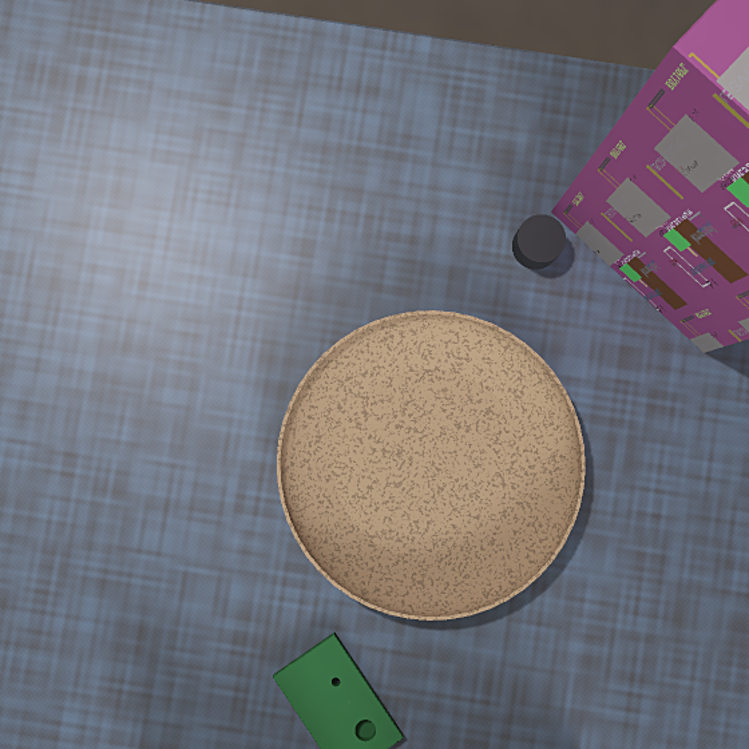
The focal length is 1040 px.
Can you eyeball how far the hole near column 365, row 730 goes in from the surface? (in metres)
0.007
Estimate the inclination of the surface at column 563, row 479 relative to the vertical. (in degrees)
55
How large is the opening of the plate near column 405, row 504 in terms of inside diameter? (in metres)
0.165
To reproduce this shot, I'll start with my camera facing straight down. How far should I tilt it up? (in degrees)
4
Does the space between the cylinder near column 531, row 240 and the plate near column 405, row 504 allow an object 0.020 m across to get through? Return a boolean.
true
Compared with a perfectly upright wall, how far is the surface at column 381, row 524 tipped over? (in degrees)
90
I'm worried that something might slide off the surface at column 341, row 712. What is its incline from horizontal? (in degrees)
0
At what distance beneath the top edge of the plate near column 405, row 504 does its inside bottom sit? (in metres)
0.021
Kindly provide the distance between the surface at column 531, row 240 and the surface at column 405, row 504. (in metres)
0.164
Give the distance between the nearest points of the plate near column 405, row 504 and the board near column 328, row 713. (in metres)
0.027
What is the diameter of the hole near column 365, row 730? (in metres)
0.012
